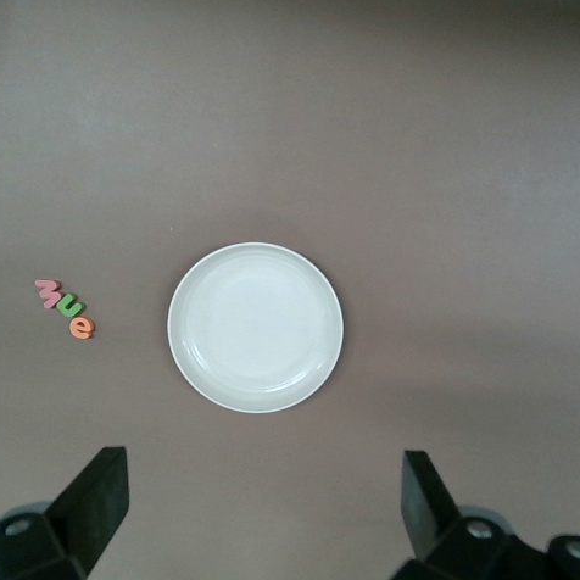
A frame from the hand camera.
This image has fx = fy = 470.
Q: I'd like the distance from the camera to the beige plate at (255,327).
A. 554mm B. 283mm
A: A
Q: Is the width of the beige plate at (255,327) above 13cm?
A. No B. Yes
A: B
